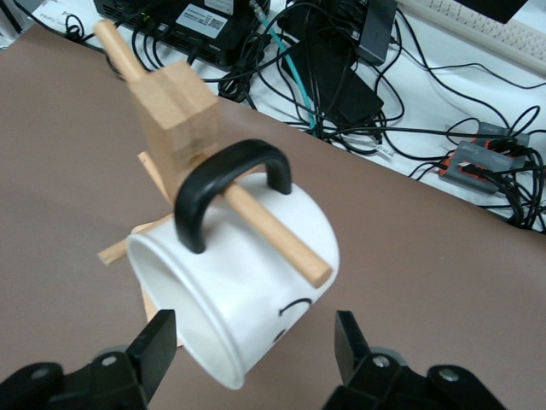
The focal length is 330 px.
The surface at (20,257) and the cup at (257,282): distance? 40 cm
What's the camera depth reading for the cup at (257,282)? 15 cm
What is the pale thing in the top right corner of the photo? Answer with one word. Keyboard
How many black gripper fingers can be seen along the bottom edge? There are two black gripper fingers.
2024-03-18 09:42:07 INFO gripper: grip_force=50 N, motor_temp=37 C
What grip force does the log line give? The grip force is 50 N.
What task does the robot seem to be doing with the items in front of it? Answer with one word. Hanging
